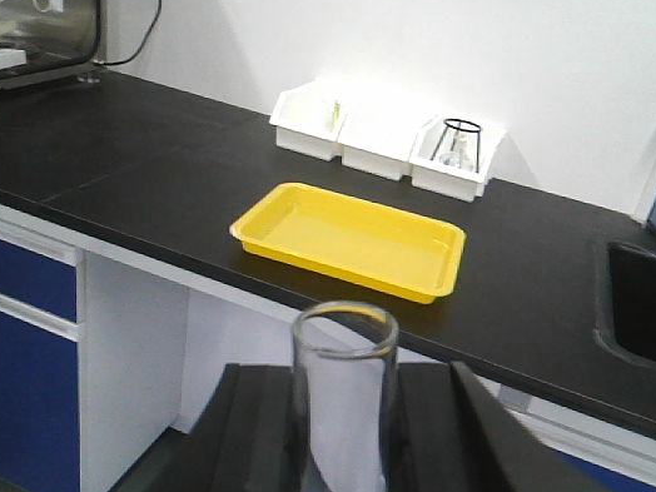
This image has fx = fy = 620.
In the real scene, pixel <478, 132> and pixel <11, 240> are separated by 2.9 ft, point to point.
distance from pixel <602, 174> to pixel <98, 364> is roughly 3.6 ft
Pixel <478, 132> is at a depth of 4.2 ft.
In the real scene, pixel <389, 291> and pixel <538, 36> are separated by 2.5 ft, point to point.
